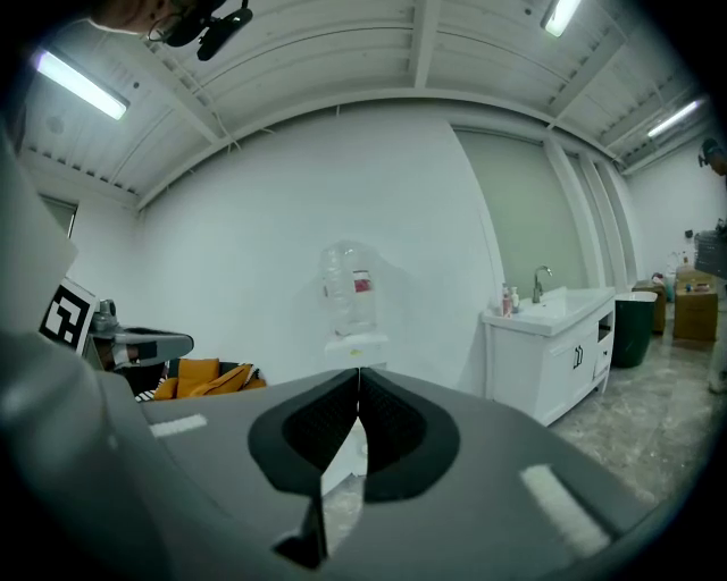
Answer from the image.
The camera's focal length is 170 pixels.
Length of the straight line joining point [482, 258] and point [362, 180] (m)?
1.074 m

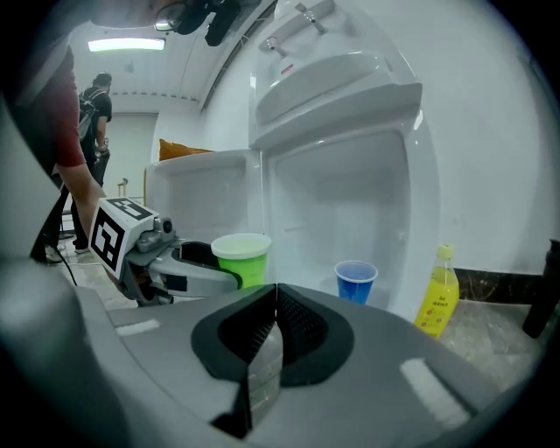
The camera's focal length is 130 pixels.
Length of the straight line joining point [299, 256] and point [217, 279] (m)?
0.260 m

